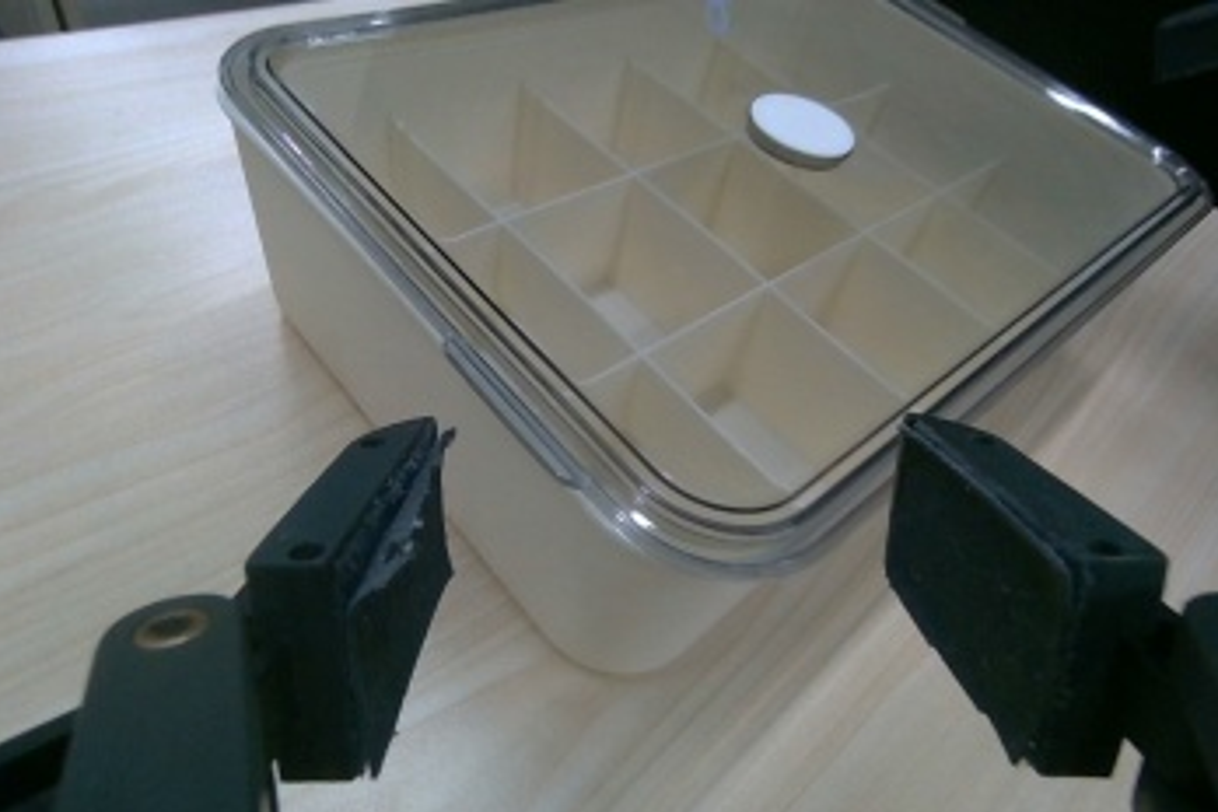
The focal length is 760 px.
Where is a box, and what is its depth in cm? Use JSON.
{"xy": [642, 579], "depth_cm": 15.3}
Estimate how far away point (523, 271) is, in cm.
23.4
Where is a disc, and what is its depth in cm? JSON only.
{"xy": [799, 127], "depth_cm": 24.1}
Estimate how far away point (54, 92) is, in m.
0.300
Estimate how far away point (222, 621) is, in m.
0.067
